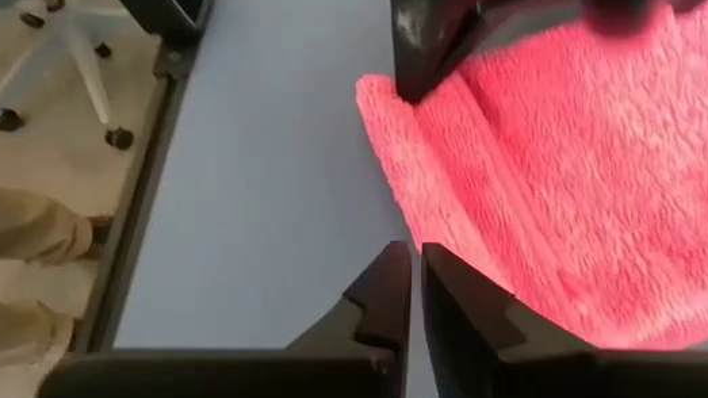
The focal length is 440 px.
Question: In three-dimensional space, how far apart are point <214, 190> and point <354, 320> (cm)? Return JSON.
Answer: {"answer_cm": 16.8}

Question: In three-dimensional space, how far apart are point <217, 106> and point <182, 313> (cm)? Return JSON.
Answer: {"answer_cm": 10.9}

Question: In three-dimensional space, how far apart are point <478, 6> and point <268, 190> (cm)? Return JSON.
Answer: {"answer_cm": 12.4}

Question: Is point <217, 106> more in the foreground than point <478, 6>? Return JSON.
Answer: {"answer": false}

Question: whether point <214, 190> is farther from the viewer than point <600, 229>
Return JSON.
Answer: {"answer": true}

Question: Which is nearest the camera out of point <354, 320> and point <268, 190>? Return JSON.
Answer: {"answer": "point <354, 320>"}

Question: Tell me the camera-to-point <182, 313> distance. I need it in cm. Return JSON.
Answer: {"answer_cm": 19.7}

